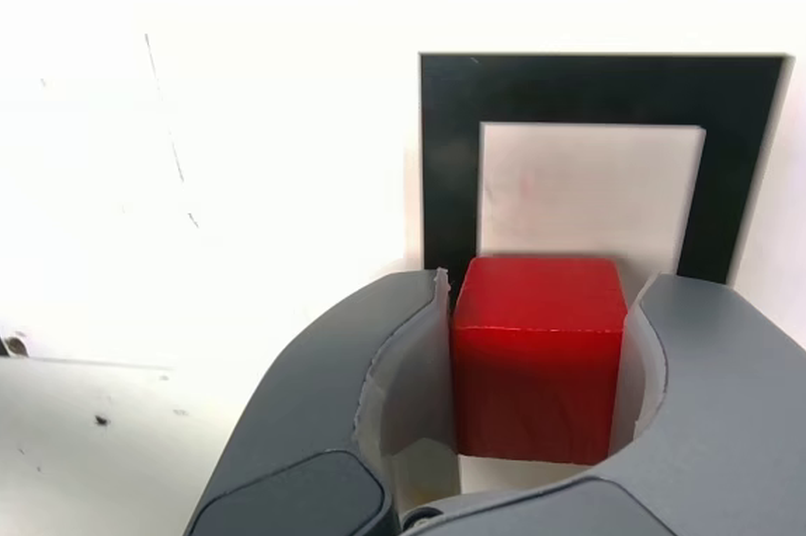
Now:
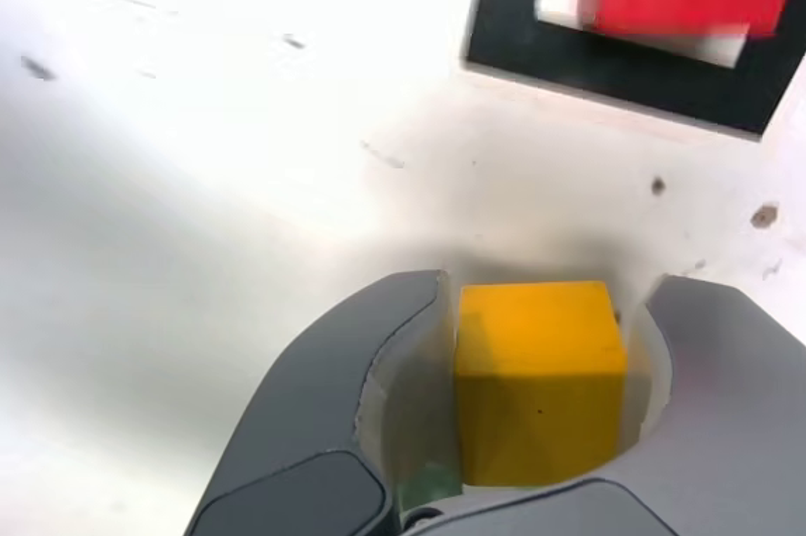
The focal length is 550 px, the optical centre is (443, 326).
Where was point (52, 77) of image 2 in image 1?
[109, 424]
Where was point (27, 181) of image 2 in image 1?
[101, 491]
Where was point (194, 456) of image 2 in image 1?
out of view
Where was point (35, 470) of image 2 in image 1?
out of view
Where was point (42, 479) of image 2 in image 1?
out of view
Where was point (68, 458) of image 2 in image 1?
out of view
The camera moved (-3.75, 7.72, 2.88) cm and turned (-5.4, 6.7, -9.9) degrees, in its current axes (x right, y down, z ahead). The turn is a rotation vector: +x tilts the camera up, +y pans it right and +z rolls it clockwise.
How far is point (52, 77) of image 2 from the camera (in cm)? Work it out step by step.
Match in image 1: (109, 424)
Lens distortion: small
Corrected for the turn = (109, 424) rotated by (5.4, -6.7, 9.9) degrees = (8, 309)
Parallax in y = 309 - 77 = 232 px
Pixels from centre = 309 - 326 = -17 px
Depth = (focal length * move down - pixels from centre * move ahead) / parallax = (550 * 7.72 - (-17) * 2.88) / 232 = (4246 - (-48.96)) / 232 = 4294.96 / 232 = 18.5 cm
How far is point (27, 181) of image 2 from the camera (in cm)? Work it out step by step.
Match in image 1: (101, 491)
Lens distortion: small
Corrected for the turn = (101, 491) rotated by (5.4, -6.7, 9.9) degrees = (-9, 377)
Parallax in y = 377 - 181 = 196 px
Pixels from centre = 377 - 326 = 51 px
Depth = (focal length * move down - pixels from centre * move ahead) / parallax = (550 * 7.72 - 51 * 2.88) / 196 = (4246 - 146.88) / 196 = 4099.12 / 196 = 20.9 cm
